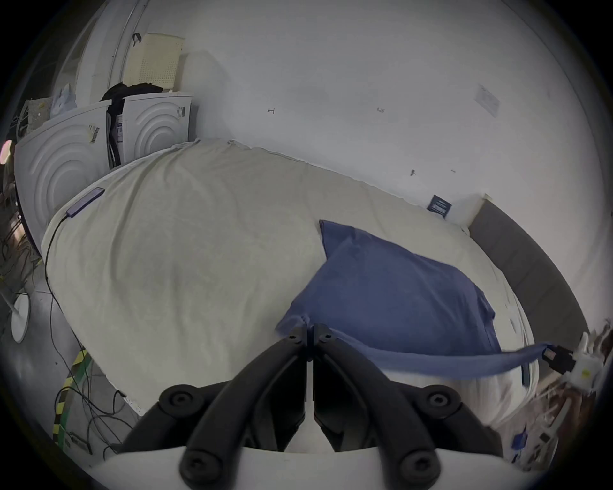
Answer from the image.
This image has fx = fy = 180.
Give the depth of the shirt near <391, 291> relative to the camera.
=> 13.8 in
Need to know if pixel <219, 357> is further from the camera than pixel <379, 304>. Reply YES or NO.
=> NO
Quick one: pixel <306, 110> nearer the lens than pixel <451, 332>? Reply YES or NO.
=> NO
